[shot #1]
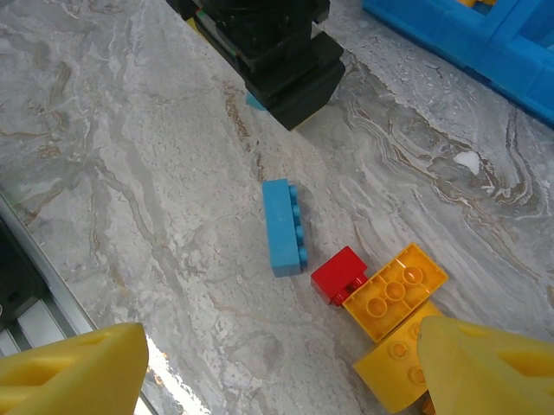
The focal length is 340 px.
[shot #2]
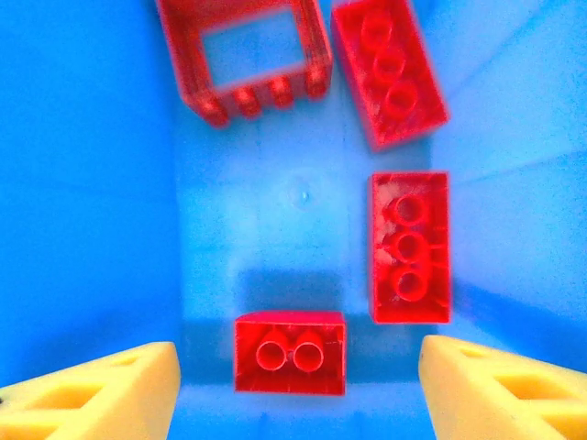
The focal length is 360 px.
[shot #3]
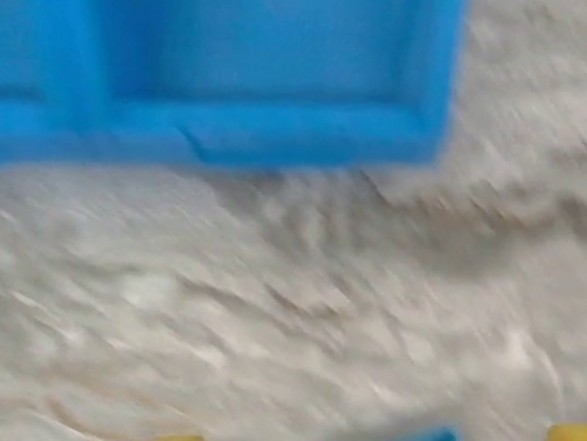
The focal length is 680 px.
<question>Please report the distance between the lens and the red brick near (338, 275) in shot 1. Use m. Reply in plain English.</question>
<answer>The red brick near (338, 275) in shot 1 sits 0.212 m from the camera.</answer>
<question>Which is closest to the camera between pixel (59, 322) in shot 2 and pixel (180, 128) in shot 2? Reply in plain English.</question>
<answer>Pixel (59, 322) in shot 2 and pixel (180, 128) in shot 2 differ in depth, and the closer of them is pixel (59, 322) in shot 2.</answer>
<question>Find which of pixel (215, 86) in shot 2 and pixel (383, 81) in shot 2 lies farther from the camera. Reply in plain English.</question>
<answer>Between pixel (215, 86) in shot 2 and pixel (383, 81) in shot 2, the object deeper in the scene is pixel (215, 86) in shot 2.</answer>
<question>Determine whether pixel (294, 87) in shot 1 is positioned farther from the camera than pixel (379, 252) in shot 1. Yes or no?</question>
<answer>No</answer>
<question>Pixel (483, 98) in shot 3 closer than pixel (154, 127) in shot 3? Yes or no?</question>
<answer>No</answer>
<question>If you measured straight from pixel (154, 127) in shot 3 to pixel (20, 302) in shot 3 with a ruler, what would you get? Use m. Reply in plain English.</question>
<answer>The Euclidean distance from pixel (154, 127) in shot 3 to pixel (20, 302) in shot 3 measures 0.103 m.</answer>
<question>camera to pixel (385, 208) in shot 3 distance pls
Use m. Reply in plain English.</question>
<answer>The camera depth at pixel (385, 208) in shot 3 is 0.332 m.</answer>
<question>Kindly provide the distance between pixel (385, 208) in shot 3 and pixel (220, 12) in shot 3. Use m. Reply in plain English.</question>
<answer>The estimated distance from pixel (220, 12) in shot 3 to pixel (385, 208) in shot 3 is 0.142 m.</answer>
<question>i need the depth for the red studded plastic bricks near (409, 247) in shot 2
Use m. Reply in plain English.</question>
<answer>The camera depth at the red studded plastic bricks near (409, 247) in shot 2 is 0.157 m.</answer>
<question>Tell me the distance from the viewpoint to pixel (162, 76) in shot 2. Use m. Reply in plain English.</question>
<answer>Along the camera's viewing axis, pixel (162, 76) in shot 2 is 0.168 m out.</answer>
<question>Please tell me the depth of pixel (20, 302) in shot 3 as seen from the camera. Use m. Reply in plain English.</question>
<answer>The camera's distance to pixel (20, 302) in shot 3 comes out to 0.318 m.</answer>
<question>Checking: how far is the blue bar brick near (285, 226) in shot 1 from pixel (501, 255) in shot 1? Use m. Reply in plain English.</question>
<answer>Measured in 3D, the distance from the blue bar brick near (285, 226) in shot 1 to pixel (501, 255) in shot 1 is 0.156 m.</answer>
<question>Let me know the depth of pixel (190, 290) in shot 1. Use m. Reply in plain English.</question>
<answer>From where the picture was taken, pixel (190, 290) in shot 1 is about 0.249 m away.</answer>
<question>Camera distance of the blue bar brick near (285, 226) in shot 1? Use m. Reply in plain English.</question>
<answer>The photo places the blue bar brick near (285, 226) in shot 1 at a depth of 0.229 m.</answer>
